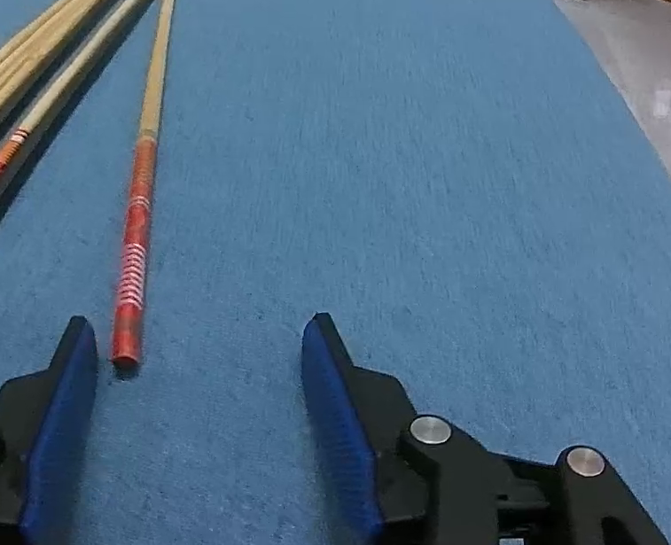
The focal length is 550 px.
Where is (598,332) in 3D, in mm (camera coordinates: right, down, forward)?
(80, 20, 150)

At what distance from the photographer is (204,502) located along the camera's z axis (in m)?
0.106

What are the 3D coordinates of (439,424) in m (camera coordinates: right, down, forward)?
(0.018, 0.025, 0.088)

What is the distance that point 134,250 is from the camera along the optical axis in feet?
0.457

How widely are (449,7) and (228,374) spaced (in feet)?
0.818

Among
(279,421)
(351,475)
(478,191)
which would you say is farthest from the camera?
(478,191)

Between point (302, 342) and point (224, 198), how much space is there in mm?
55

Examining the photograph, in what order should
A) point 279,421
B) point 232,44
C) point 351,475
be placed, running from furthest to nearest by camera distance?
point 232,44 → point 279,421 → point 351,475

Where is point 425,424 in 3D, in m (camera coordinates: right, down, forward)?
(0.016, 0.025, 0.087)

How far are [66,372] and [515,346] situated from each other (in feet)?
0.366

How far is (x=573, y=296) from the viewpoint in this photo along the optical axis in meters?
0.157

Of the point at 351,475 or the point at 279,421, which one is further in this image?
the point at 279,421

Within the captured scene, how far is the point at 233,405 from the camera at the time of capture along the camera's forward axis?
121mm

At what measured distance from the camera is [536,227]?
6.86 inches

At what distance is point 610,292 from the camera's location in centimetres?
16.0

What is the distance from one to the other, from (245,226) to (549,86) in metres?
0.170

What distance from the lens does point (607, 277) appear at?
16.4 cm

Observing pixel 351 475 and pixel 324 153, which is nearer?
pixel 351 475

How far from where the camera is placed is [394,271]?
15.4cm

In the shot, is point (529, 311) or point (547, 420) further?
point (529, 311)

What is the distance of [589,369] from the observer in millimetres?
142

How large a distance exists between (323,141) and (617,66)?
1647 millimetres

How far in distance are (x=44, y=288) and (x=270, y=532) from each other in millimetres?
86
